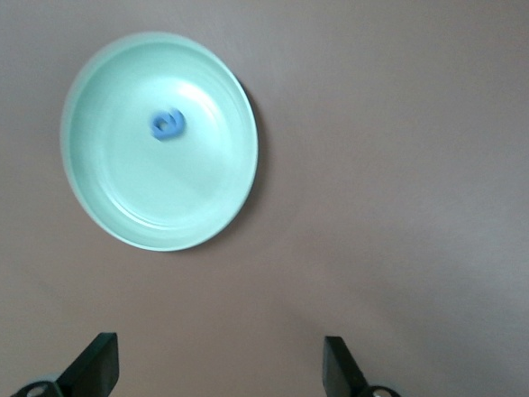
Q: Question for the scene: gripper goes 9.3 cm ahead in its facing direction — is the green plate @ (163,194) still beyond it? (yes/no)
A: Yes
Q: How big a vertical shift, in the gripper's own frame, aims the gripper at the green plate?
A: 7.1 cm up
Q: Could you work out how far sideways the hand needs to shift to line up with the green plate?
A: 7.2 cm to the left
